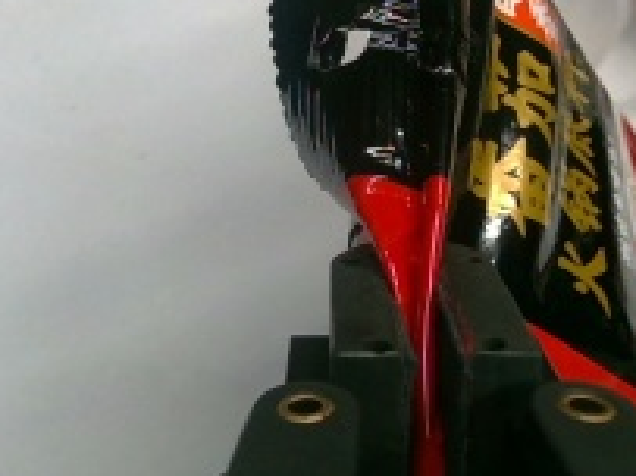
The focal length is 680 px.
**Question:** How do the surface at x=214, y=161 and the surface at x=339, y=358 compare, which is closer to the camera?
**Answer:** I'd say the surface at x=339, y=358.

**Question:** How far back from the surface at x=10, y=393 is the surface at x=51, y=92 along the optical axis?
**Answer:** 0.045 m behind.

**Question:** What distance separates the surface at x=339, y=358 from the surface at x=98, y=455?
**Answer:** About 0.152 m.

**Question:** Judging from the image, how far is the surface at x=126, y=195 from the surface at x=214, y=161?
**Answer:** About 0.034 m, straight-line.

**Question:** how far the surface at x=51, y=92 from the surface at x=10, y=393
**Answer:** I'd say 0.110 m.

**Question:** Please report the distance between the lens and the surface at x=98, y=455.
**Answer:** Its depth is about 0.204 m.

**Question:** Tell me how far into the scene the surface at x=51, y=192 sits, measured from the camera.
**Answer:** It's about 0.236 m away.

